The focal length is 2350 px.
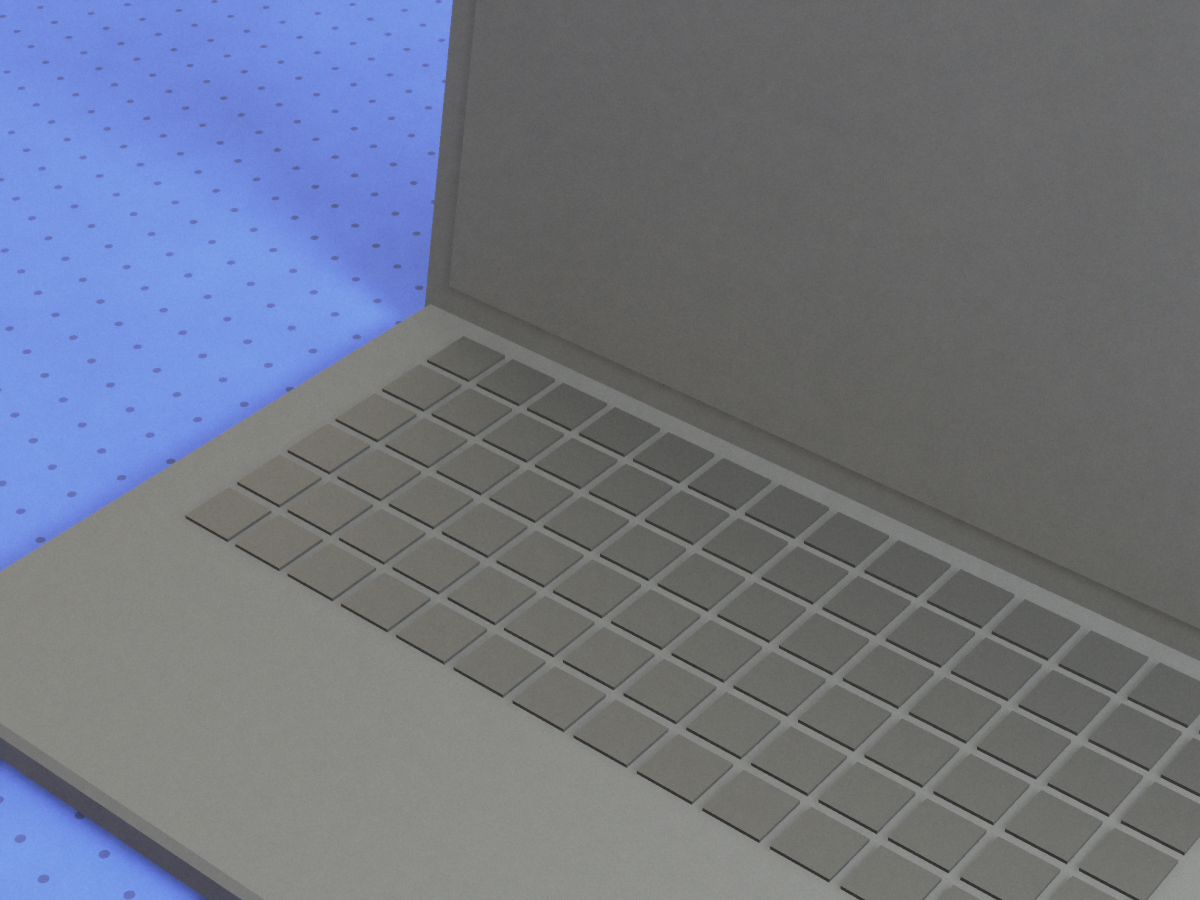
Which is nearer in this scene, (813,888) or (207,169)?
(813,888)

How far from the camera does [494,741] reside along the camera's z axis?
553mm

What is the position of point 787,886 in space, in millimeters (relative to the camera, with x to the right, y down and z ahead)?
(41, 96, 517)

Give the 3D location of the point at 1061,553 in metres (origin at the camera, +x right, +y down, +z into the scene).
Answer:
(0.117, 0.026, 0.593)

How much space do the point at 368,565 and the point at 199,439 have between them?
0.092m

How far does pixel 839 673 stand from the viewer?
1.882ft

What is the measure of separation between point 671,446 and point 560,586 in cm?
6.8

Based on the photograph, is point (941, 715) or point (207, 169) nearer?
point (941, 715)

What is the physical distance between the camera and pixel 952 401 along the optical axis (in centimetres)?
59.9

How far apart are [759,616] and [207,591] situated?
14.0 cm

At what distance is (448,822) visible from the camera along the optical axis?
53.2cm

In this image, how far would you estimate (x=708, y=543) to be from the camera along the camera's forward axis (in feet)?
2.010

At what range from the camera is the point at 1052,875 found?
0.519 m

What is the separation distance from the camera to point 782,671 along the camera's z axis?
0.573m

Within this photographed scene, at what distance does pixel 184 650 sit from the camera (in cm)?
57.9

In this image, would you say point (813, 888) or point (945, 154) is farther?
point (945, 154)

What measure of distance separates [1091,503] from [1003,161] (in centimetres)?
8.8
